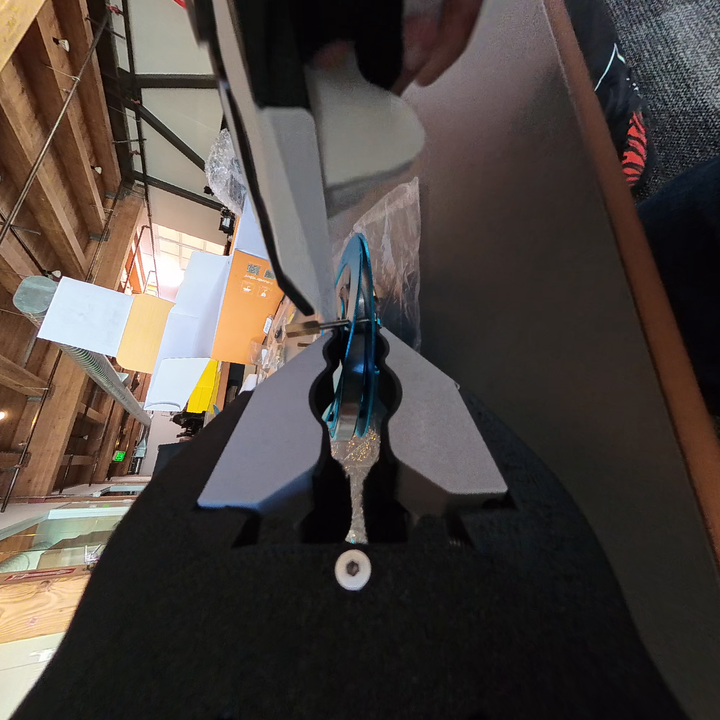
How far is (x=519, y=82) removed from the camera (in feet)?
0.464

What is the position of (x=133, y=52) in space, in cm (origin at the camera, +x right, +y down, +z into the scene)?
(-371.3, -504.2, 495.6)

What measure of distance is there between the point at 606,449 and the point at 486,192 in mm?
123

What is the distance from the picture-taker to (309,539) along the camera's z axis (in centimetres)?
17.6

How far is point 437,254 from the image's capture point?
170 millimetres

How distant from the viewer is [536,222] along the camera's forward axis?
4.74 inches

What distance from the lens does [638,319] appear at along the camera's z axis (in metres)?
0.087

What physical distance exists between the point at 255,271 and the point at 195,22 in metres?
0.353

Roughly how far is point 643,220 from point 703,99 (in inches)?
32.54

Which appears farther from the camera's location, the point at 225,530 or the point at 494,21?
the point at 494,21

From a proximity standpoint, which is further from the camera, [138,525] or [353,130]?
[353,130]

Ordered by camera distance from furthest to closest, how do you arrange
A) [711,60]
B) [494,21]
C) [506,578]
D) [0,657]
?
[0,657], [711,60], [494,21], [506,578]

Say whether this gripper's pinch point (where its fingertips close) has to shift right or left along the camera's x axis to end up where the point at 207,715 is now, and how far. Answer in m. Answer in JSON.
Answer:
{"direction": "left", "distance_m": 0.019}

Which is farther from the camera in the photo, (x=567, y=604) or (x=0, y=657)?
(x=0, y=657)

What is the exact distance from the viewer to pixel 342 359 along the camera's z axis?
0.130 meters

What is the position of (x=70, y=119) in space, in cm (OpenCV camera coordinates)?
(-425.2, -353.1, 443.4)

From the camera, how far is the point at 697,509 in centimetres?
7.1

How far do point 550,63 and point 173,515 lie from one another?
20.8cm

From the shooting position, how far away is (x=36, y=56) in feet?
12.365

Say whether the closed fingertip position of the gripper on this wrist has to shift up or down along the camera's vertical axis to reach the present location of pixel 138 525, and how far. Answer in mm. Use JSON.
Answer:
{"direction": "down", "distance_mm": 47}

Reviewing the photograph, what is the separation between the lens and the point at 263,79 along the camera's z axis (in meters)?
0.078

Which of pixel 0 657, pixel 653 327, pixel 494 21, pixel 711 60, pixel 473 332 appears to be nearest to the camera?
pixel 653 327

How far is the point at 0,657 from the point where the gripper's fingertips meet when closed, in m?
5.750

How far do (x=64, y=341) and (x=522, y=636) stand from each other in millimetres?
1483

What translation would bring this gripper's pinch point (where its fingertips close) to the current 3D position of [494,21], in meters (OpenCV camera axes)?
(0.073, -0.170, 0.012)

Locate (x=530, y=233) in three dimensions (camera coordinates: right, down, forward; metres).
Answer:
(0.069, -0.051, 0.122)

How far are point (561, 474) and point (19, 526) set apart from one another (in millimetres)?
6108
